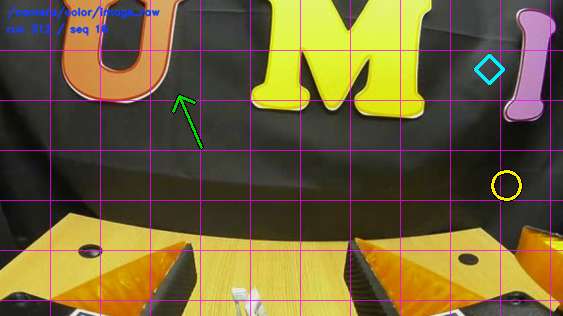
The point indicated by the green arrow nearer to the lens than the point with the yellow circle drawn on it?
Yep
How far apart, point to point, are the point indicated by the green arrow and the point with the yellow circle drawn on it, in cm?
Approximately 92.2 cm
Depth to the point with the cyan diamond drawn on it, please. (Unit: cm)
Approximately 62.6 cm
